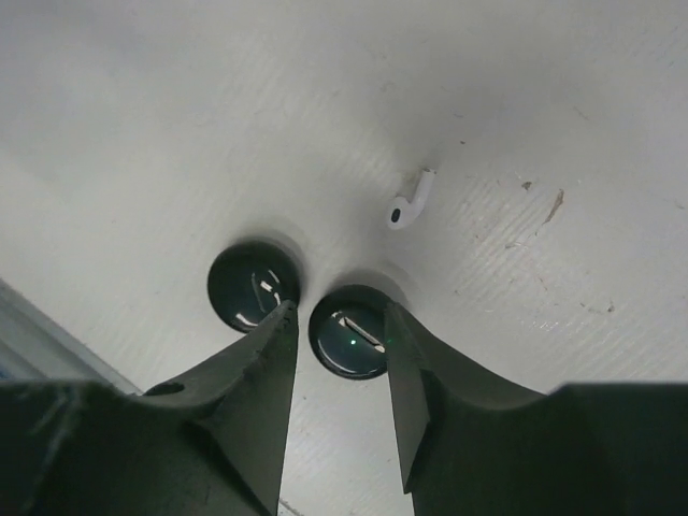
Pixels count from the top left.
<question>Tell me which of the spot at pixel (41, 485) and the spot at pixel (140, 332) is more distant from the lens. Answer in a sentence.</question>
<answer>Of the spot at pixel (41, 485) and the spot at pixel (140, 332), the camera is farther from the spot at pixel (140, 332).</answer>
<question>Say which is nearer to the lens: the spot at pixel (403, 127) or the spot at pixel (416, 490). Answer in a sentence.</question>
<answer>Of the spot at pixel (403, 127) and the spot at pixel (416, 490), the camera is closer to the spot at pixel (416, 490).</answer>
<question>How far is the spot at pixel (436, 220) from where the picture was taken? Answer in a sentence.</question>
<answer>The photo places the spot at pixel (436, 220) at a depth of 20.1 cm.</answer>
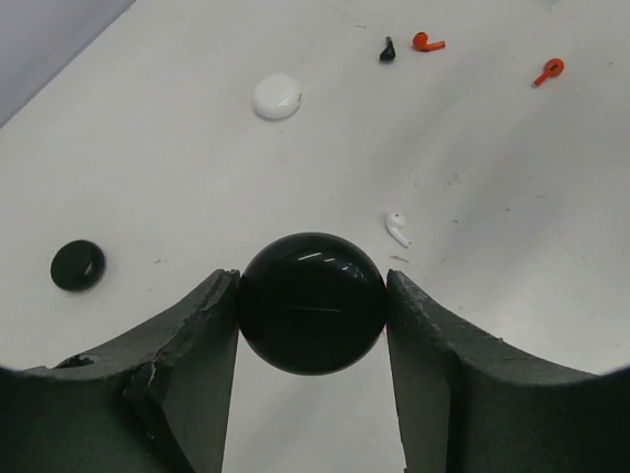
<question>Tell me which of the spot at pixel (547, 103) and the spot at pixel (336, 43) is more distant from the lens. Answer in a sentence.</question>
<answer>Of the spot at pixel (547, 103) and the spot at pixel (336, 43), the camera is farther from the spot at pixel (336, 43).</answer>
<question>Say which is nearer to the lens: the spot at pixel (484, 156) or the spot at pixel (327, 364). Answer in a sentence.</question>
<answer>Of the spot at pixel (484, 156) and the spot at pixel (327, 364), the camera is closer to the spot at pixel (327, 364).</answer>
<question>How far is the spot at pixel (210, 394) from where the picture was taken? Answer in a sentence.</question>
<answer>The photo places the spot at pixel (210, 394) at a depth of 10.8 cm.</answer>
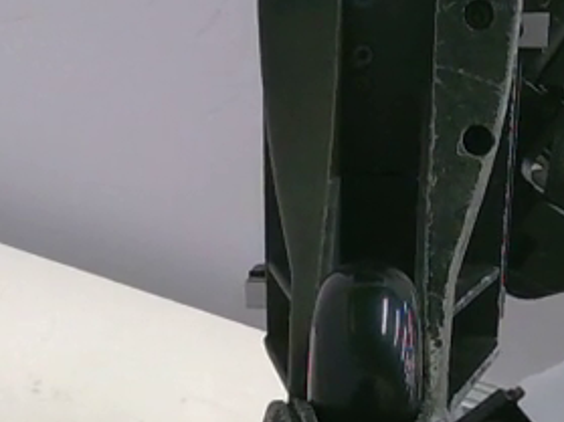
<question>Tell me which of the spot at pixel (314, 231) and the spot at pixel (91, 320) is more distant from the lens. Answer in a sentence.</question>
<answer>Of the spot at pixel (314, 231) and the spot at pixel (91, 320), the camera is farther from the spot at pixel (91, 320).</answer>
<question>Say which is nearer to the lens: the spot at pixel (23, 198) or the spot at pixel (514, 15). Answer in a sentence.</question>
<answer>Of the spot at pixel (23, 198) and the spot at pixel (514, 15), the camera is closer to the spot at pixel (514, 15).</answer>
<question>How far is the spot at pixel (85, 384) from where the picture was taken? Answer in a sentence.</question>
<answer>The photo places the spot at pixel (85, 384) at a depth of 58.9 cm.</answer>
